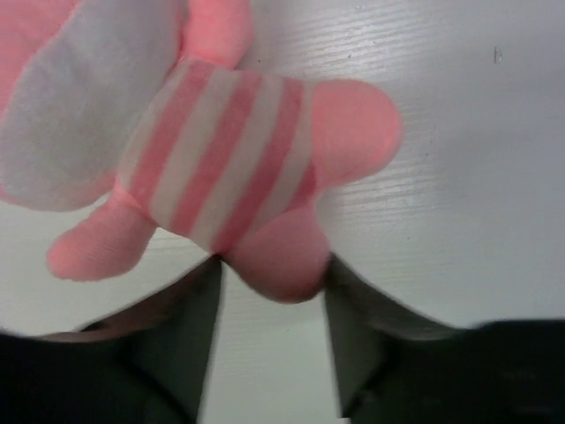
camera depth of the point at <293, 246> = 0.13 m.
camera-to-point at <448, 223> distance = 0.20 m.
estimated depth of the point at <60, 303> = 0.23 m.
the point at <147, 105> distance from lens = 0.12 m.
